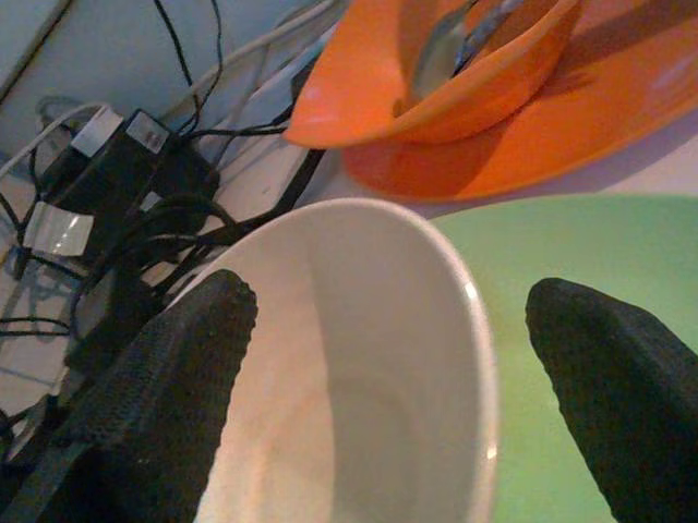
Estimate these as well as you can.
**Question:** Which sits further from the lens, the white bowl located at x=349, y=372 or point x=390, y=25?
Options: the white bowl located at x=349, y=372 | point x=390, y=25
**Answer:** point x=390, y=25

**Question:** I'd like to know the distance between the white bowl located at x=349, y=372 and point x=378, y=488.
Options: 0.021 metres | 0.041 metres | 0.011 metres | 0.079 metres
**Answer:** 0.041 metres

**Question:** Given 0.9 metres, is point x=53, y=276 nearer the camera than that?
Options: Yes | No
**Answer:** Yes

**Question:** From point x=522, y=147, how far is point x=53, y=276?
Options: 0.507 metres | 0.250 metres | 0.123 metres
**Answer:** 0.507 metres

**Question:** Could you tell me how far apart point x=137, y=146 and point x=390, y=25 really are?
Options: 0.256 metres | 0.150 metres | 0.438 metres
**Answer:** 0.256 metres

